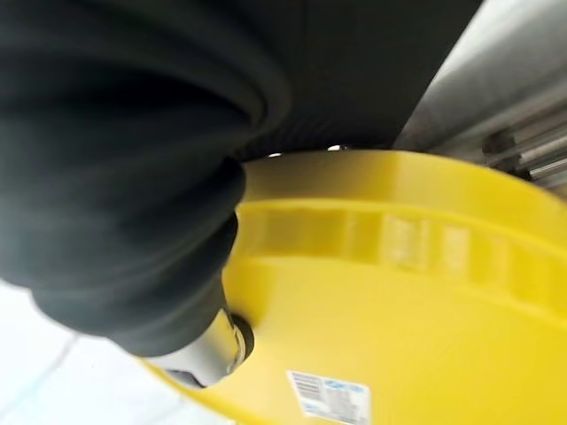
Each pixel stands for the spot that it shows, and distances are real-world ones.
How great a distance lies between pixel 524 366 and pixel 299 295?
9.9 cm

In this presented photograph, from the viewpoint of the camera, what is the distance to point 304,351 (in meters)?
0.151

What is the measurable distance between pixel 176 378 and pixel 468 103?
15.2 cm

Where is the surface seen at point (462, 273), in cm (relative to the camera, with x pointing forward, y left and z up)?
(7.3, -5.0, -1.2)

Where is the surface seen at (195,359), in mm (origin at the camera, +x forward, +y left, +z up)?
(101, 27, -48)

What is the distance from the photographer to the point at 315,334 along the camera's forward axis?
14.0 cm

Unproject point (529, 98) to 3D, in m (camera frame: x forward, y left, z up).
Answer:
(0.086, -0.081, 0.040)

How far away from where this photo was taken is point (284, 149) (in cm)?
9.5

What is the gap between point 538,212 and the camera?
7.5cm

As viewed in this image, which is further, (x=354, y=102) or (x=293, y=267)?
(x=293, y=267)

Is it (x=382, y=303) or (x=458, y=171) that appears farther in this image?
(x=382, y=303)

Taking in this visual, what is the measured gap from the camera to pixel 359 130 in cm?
8.8

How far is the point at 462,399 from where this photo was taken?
0.144m

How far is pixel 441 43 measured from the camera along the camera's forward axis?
0.064 m

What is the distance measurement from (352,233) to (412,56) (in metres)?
0.045

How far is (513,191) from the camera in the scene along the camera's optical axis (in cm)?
7.7

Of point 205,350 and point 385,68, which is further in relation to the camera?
point 205,350

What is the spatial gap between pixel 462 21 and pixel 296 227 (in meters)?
0.062

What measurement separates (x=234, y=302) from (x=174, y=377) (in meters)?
0.041

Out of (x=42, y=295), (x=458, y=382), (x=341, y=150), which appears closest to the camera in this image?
(x=42, y=295)

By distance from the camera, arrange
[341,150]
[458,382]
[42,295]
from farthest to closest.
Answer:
[458,382] → [341,150] → [42,295]

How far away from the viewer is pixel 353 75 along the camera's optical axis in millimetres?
68

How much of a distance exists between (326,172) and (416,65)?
0.111 feet
